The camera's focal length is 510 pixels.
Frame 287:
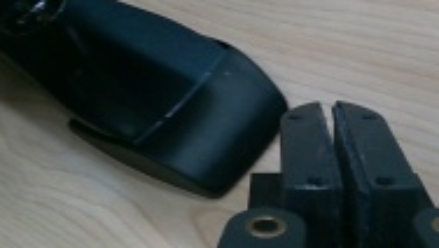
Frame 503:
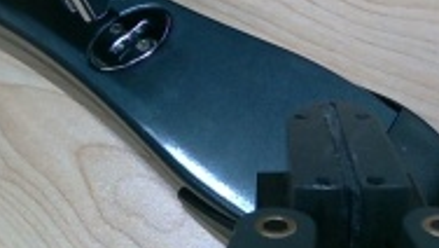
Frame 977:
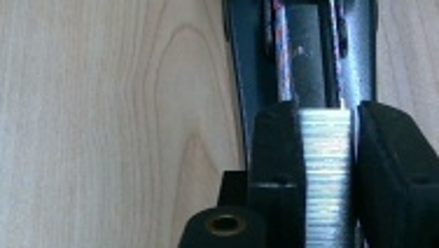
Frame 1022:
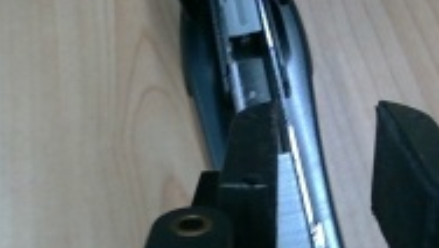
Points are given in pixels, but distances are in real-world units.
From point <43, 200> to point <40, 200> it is 0.001 meters.
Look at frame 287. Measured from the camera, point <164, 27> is 0.180 meters away.
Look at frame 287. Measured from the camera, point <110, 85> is 0.169 meters away.
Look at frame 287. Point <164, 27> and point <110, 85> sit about 0.028 meters from each other.
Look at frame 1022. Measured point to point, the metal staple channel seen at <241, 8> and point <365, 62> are 0.066 meters apart.
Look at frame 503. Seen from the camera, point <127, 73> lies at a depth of 0.152 meters.
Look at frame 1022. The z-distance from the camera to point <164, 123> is 0.216 meters.
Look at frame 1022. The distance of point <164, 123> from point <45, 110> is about 0.052 meters.
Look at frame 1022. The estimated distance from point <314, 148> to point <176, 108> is 0.065 meters.
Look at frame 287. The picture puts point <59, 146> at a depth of 0.179 meters.
